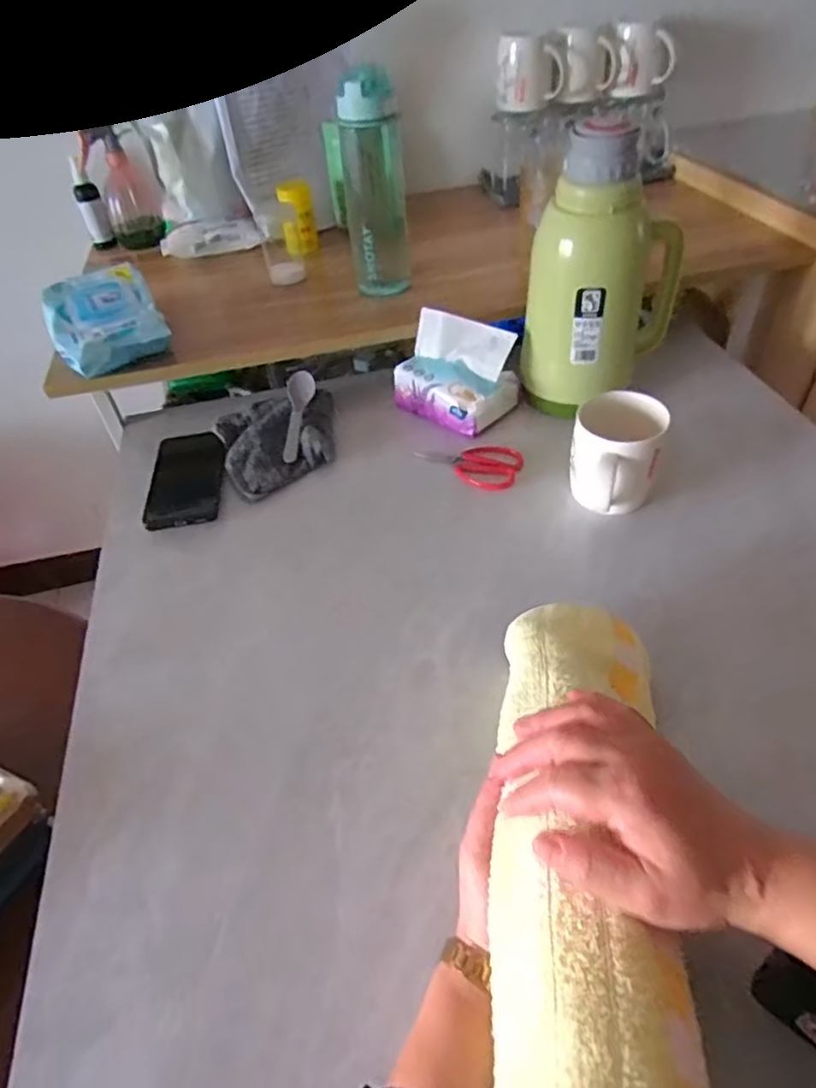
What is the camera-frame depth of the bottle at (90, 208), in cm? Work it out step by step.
Edge pixels: (71, 156), (108, 248)
Physical size across the view: about 14.9 cm
Apparent size = sqrt((108 - 71)^2 + (248 - 156)^2) = 99 px
Focal length: about 640 px
Depth = focal length * physical size / apparent size = 640 * 14.9 / 99 = 96.3 cm
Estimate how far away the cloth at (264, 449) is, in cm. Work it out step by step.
Edge pixels: (225, 465), (334, 419)
Physical size across the view: about 13.6 cm
Apparent size = sqrt((334 - 225)^2 + (465 - 419)^2) = 118 px
Depth = focal length * physical size / apparent size = 640 * 13.6 / 118 = 73.8 cm
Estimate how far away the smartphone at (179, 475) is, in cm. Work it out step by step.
Edge pixels: (183, 436), (183, 526)
Physical size across the view: about 10.1 cm
Apparent size = 526 - 436 = 90 px
Depth = focal length * physical size / apparent size = 640 * 10.1 / 90 = 71.8 cm
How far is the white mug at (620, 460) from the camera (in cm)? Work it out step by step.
Edge pixels: (620, 390), (620, 515)
Physical size across the view: about 11.9 cm
Apparent size = 515 - 390 = 125 px
Depth = focal length * physical size / apparent size = 640 * 11.9 / 125 = 60.9 cm
